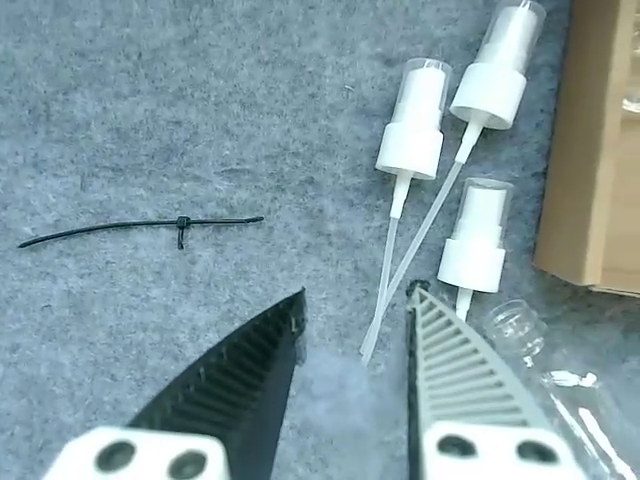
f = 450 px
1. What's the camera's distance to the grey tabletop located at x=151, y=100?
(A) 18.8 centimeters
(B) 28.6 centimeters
(A) 18.8 centimeters
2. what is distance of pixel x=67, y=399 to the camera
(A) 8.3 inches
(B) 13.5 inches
(A) 8.3 inches
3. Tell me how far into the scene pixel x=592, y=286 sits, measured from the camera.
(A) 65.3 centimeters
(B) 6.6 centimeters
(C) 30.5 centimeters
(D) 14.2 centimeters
(D) 14.2 centimeters
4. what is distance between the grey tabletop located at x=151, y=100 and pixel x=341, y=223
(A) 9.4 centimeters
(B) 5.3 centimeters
(A) 9.4 centimeters
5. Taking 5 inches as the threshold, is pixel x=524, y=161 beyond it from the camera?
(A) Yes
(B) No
(A) Yes
